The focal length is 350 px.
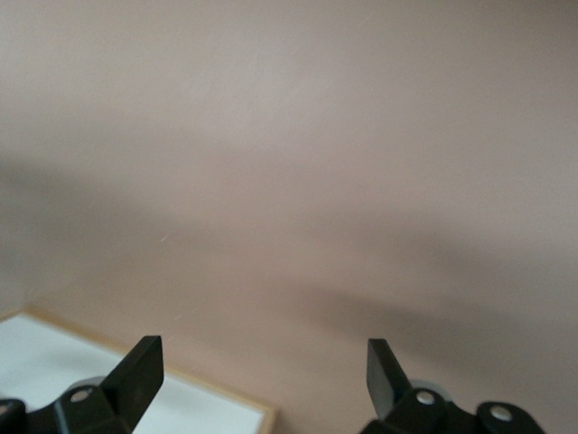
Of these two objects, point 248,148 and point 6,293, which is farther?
point 6,293

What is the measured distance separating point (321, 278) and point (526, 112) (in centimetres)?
23.5

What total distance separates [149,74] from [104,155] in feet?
0.33

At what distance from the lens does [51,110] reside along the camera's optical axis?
1.257ft

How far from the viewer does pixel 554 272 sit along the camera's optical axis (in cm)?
30.9

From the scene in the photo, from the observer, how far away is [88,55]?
0.36m

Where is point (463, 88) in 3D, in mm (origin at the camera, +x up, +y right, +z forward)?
(112, 149, 300)

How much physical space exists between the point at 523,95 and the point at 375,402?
287 millimetres

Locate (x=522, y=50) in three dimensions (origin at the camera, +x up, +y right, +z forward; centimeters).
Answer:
(13.9, 19.1, 28.7)

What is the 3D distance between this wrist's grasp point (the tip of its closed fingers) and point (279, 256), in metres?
0.20

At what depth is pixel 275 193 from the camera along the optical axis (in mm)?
348

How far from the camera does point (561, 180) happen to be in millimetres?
296

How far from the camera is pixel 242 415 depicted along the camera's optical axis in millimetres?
365

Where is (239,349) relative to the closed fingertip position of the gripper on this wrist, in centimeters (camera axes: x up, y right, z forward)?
(-8.5, -4.6, 22.0)

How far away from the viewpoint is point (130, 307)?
0.40m

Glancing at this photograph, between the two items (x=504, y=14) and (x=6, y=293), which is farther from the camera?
(x=6, y=293)

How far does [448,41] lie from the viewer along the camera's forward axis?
0.971 feet

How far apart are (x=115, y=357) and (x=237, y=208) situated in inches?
9.26

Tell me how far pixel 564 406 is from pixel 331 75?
1.238ft

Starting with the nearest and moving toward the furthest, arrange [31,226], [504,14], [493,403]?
[493,403], [504,14], [31,226]

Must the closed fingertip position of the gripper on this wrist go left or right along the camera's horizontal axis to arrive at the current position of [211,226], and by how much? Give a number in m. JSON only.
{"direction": "left", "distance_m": 0.073}

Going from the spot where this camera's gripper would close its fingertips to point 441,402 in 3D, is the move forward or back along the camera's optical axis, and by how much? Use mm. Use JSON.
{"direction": "back", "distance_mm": 62}

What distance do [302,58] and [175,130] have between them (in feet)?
0.48

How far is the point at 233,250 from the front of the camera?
36.7 cm

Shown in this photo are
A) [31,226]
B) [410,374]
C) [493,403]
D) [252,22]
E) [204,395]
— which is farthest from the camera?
[31,226]

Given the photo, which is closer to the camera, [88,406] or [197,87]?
[88,406]

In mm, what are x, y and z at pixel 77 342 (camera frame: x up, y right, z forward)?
(-148, -256, 414)
